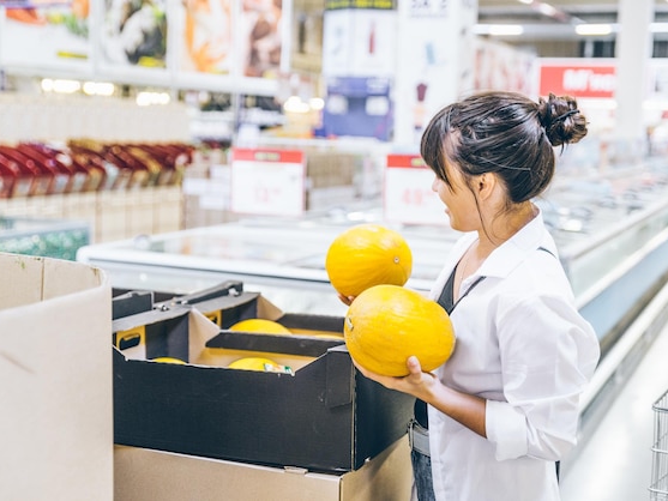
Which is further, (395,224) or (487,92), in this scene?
(395,224)

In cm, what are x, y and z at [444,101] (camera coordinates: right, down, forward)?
(59, -80, 504)

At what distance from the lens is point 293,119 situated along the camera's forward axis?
1301 centimetres

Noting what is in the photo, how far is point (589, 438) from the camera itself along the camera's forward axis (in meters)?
2.83

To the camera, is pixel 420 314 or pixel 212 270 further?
pixel 212 270

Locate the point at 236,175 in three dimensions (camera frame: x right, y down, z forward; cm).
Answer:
(-48, -37, 462)

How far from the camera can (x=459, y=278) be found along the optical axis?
1.69 m

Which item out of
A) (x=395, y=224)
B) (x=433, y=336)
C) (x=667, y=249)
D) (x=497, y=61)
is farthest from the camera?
(x=497, y=61)

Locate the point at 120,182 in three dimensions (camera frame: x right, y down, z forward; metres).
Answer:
(-1.59, -0.51, 7.07)

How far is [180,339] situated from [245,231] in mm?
2368

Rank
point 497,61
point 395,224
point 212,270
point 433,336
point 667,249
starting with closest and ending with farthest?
point 433,336, point 212,270, point 395,224, point 667,249, point 497,61

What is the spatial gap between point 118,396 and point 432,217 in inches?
97.0

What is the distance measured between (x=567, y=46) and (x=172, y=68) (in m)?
25.1

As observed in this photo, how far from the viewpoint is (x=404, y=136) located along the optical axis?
208 inches

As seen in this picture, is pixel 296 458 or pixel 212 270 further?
pixel 212 270

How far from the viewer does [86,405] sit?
1.21m

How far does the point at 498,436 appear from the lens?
148cm

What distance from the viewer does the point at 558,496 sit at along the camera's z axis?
166 cm

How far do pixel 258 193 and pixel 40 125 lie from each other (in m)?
3.19

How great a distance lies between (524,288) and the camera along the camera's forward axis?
58.8 inches

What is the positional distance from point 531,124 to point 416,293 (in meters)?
0.33

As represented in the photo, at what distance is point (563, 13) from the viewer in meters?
22.9

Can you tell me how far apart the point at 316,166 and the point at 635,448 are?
3981mm
